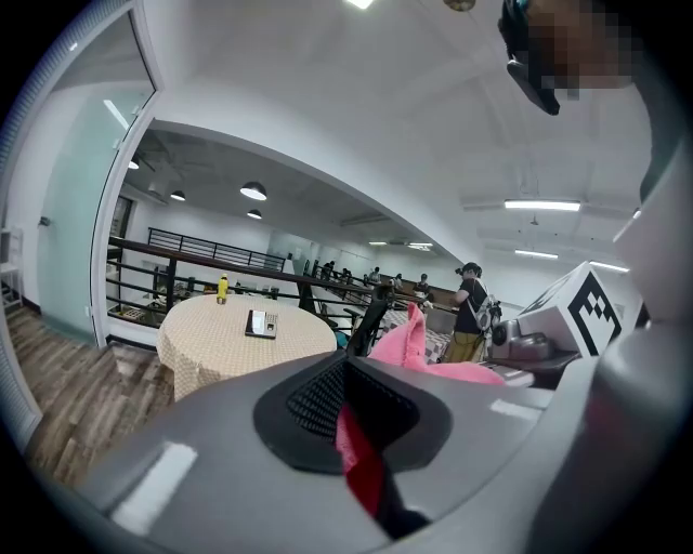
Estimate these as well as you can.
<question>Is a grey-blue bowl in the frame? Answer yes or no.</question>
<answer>no</answer>
